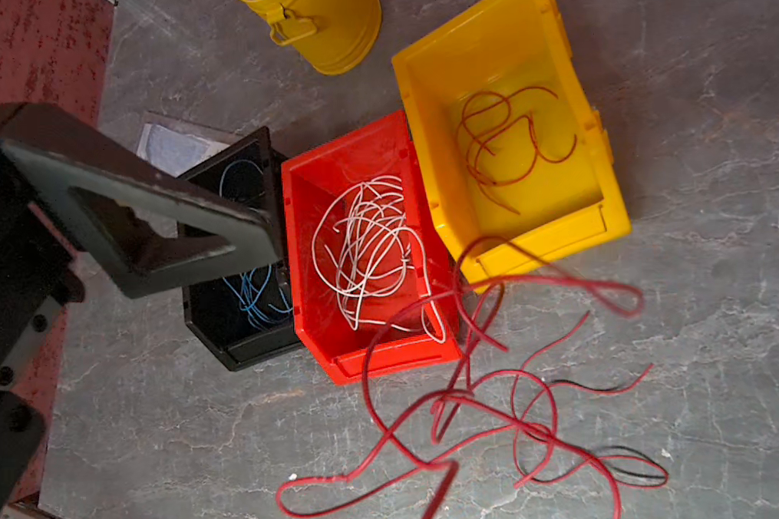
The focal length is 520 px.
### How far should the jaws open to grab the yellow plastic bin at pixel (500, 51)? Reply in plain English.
The true width of the yellow plastic bin at pixel (500, 51) is 12.0 cm.

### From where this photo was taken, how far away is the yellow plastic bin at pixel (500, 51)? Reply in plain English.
The picture puts the yellow plastic bin at pixel (500, 51) at a depth of 41.7 cm.

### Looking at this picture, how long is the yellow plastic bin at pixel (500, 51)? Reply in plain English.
Tip to tip, the yellow plastic bin at pixel (500, 51) measures about 18.1 cm.

